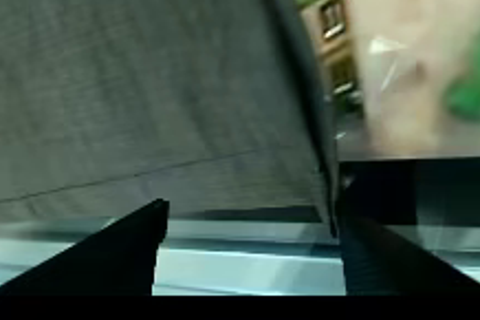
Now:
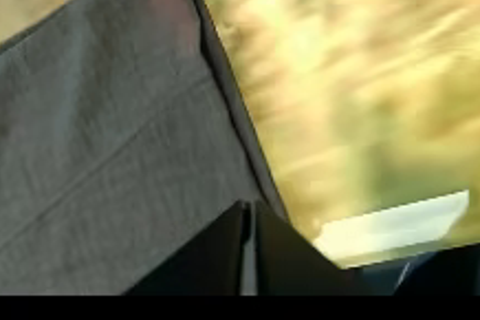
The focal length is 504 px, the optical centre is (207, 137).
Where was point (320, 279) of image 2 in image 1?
on the gripper
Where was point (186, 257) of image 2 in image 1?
on the gripper
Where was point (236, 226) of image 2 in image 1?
on the gripper
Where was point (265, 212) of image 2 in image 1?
on the gripper
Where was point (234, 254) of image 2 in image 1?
on the gripper
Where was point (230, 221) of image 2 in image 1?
on the gripper
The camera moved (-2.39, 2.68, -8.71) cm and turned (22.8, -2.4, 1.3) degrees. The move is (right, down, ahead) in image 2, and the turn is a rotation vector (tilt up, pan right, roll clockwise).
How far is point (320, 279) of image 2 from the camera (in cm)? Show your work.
Match in image 1: it moves with the camera, so can't triangulate
Depth ≈ 10.9 cm
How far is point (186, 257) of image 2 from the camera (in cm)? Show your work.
Match in image 1: it moves with the camera, so can't triangulate
Depth ≈ 12.1 cm
